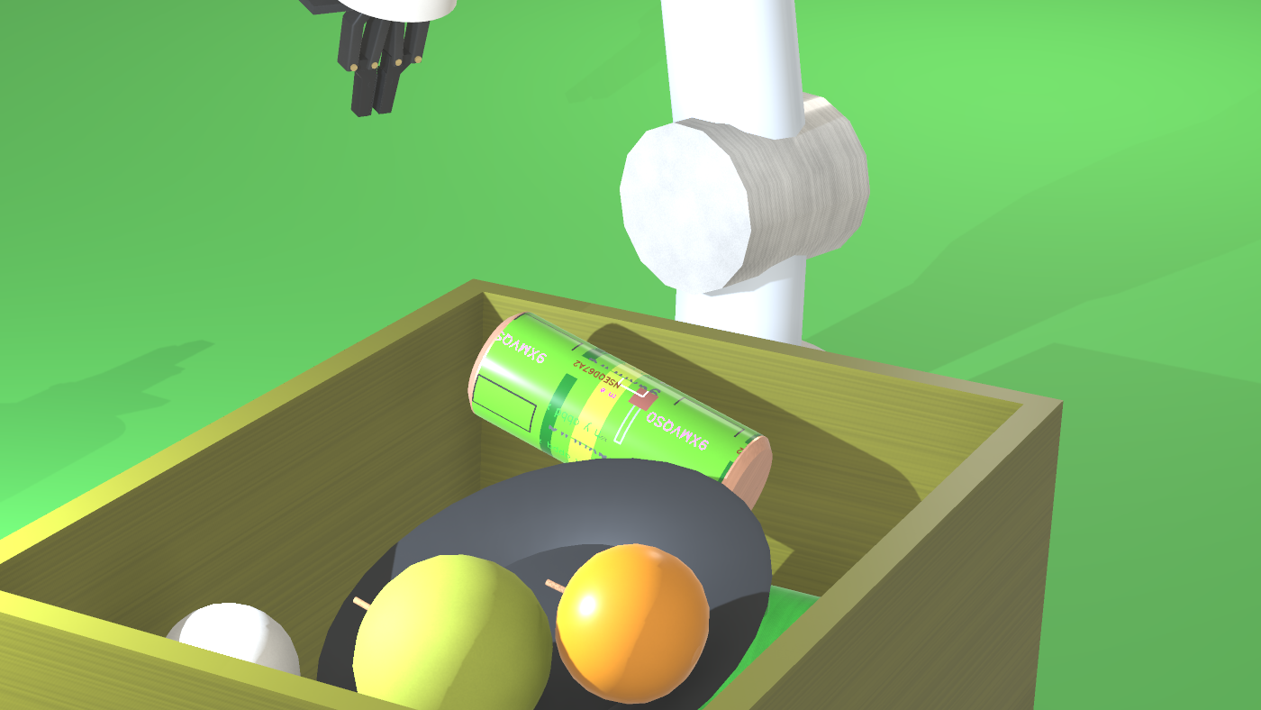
Give me the range from the camera to the surface at (744, 11). Answer: 4.9 ft
Checking: how far is the can at (605, 407) from my camera right now? Answer: 3.9 ft
Work out how far the surface at (508, 150) is from the can at (605, 407). Answer: 3.1 ft
Can you tell how far the surface at (300, 659) is from the camera? Answer: 4.0 ft
